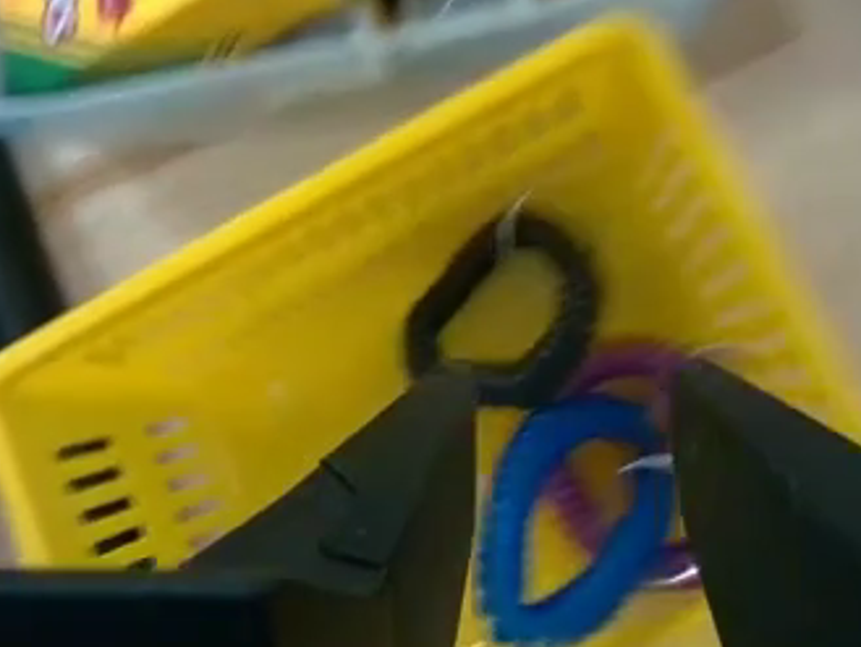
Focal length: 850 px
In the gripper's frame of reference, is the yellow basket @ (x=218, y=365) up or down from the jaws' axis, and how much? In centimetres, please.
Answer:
Down: 4.8 centimetres.
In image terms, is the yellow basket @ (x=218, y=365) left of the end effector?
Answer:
Yes.
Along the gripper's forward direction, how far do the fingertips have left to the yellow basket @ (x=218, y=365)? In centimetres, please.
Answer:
Around 9.4 centimetres.
